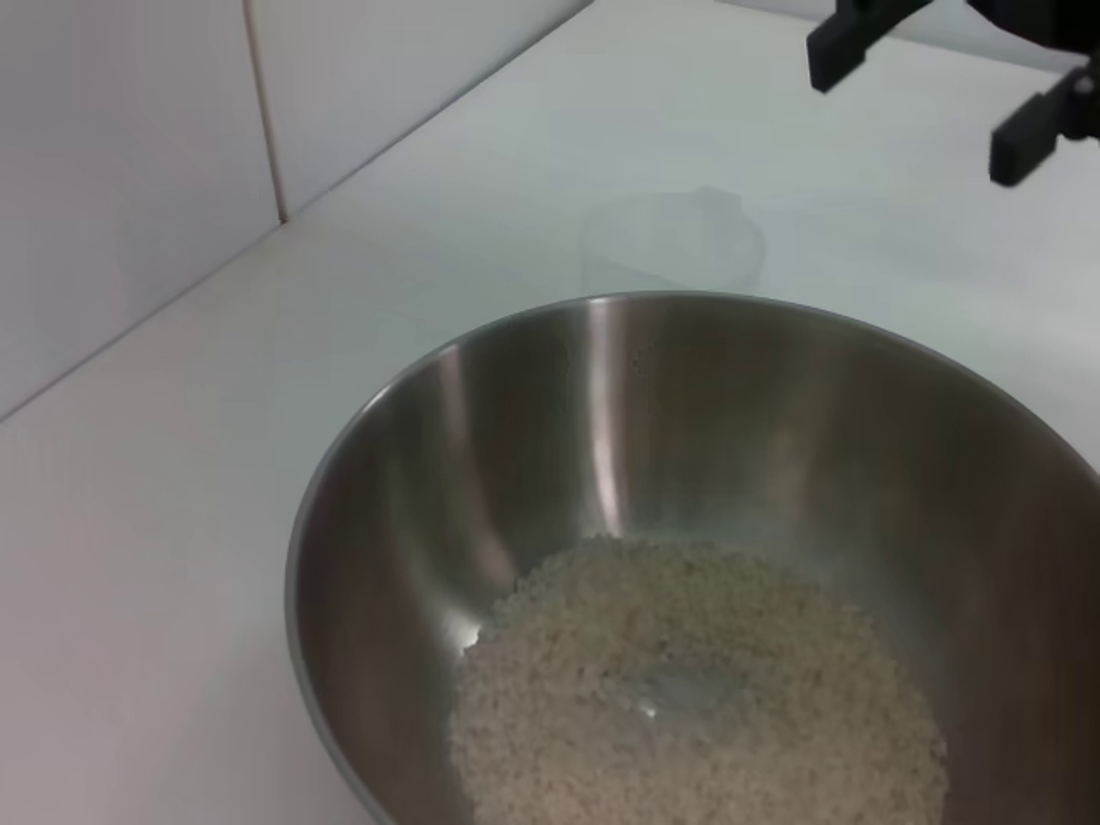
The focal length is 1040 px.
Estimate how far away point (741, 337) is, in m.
0.359
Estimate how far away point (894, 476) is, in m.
0.347
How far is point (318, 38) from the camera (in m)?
0.521
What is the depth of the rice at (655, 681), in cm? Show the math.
Physical size ≈ 14.3 cm
Endpoints: (458, 681), (911, 681)
Size in pixels = 911 - 458 = 453 px
Distance from the camera = focal length × physical size / size in pixels = 1040 × 14.3 / 453 = 32.8 cm
